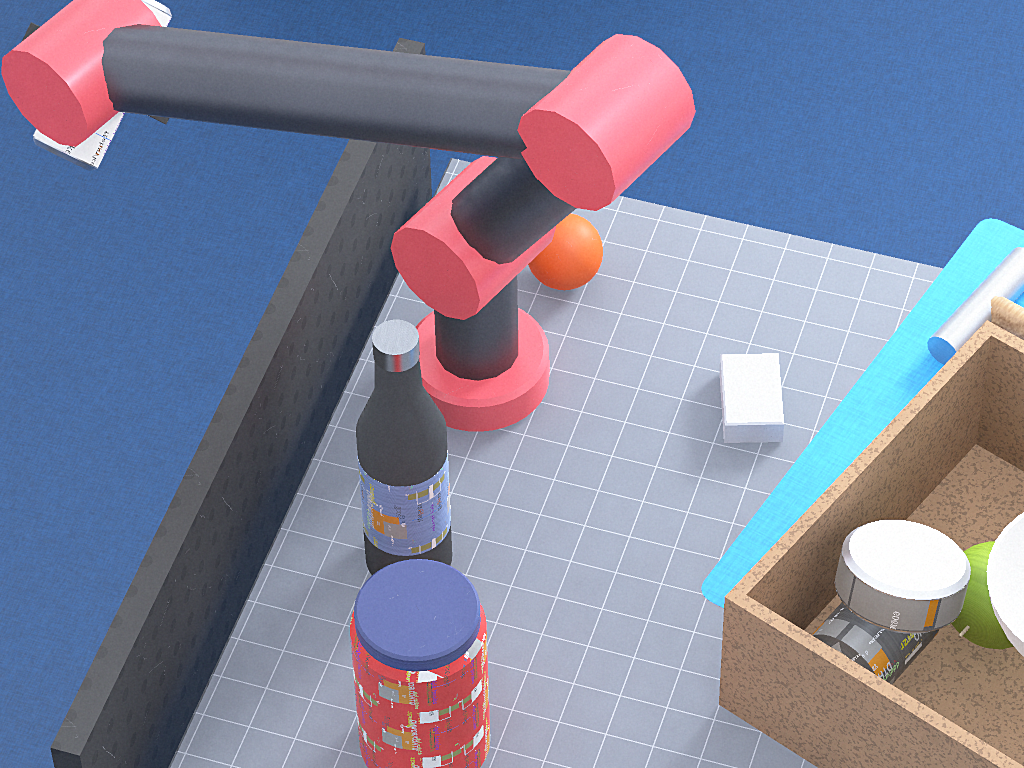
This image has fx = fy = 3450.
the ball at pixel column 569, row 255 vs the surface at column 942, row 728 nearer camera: the surface at column 942, row 728
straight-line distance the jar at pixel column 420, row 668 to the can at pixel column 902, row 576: 1 foot
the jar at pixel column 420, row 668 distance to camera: 7 feet
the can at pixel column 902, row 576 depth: 7 feet
